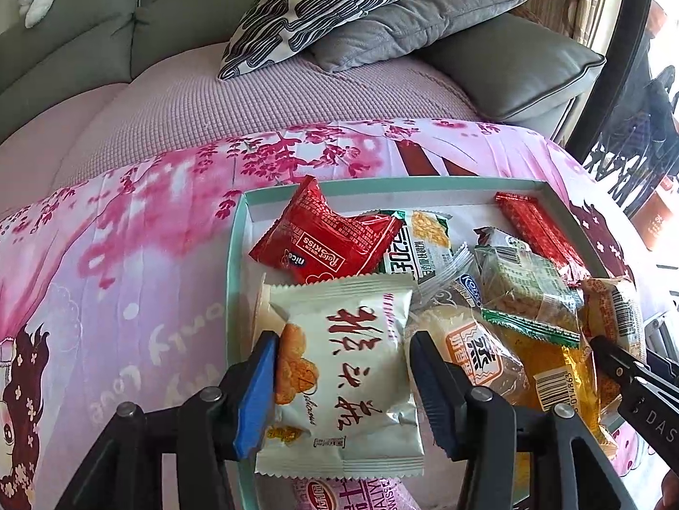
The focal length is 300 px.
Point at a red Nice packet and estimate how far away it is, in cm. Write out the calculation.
Position in the image: (330, 239)
Edge pixels: (281, 214), (376, 268)
Apparent size = √((376 - 281)² + (268 - 214)²) = 109 px
True size ≈ 6.6 cm
Distance = focal length · true size / apparent size = 300 · 6.6 / 109 = 18.2 cm
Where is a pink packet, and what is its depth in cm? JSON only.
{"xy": [344, 508], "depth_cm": 9.5}
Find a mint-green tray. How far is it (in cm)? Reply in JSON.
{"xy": [383, 185], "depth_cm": 22.6}
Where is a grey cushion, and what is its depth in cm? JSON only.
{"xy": [411, 22], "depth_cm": 34.8}
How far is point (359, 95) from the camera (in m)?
0.359
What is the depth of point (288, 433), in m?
0.097
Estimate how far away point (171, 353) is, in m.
0.163
